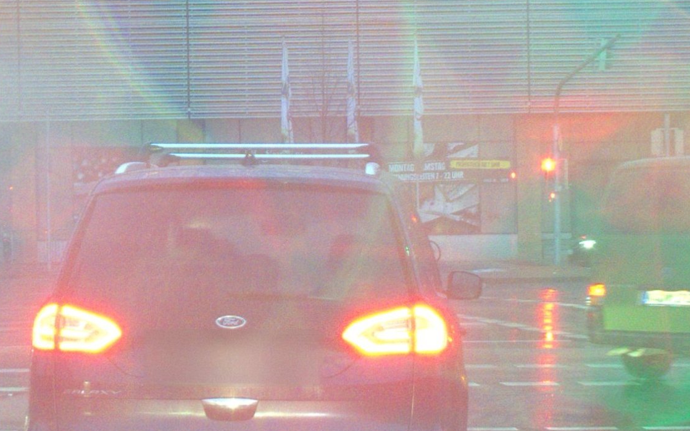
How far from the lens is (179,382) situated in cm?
797

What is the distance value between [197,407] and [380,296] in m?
0.81

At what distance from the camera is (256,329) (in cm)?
798

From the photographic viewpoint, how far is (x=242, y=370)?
7.98 meters

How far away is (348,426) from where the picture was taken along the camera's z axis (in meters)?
7.95

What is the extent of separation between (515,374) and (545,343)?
0.16m

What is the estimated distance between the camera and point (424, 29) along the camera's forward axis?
219ft

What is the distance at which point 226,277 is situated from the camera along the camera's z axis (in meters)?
8.07

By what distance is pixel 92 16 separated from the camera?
66840 millimetres

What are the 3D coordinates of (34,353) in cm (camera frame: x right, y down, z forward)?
(-118, 53, 805)

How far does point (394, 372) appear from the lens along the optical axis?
26.4ft

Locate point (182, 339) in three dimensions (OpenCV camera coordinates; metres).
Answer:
(-0.61, 0.47, 8.01)

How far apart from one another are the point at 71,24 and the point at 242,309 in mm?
59718

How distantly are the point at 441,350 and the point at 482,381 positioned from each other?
0.20m

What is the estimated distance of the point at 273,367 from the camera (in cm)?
798

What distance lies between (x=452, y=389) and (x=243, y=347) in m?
0.81

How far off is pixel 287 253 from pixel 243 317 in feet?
0.96

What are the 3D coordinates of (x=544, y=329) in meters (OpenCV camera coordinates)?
(0.75, 0.43, 7.97)
